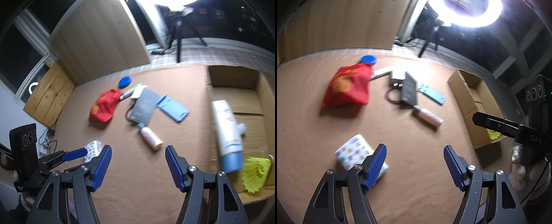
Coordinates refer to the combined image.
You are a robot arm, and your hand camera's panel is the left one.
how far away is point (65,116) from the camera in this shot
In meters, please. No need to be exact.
0.52 meters from the camera.
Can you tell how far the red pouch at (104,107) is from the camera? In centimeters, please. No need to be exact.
Looks like 30 centimeters.
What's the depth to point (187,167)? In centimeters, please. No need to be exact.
Roughly 7 centimeters from the viewpoint.
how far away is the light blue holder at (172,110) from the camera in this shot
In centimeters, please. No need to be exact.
I'd estimate 23 centimeters.
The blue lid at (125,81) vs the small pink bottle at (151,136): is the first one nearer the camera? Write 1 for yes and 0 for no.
0
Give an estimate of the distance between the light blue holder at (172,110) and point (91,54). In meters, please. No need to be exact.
Best guess: 0.47 meters.
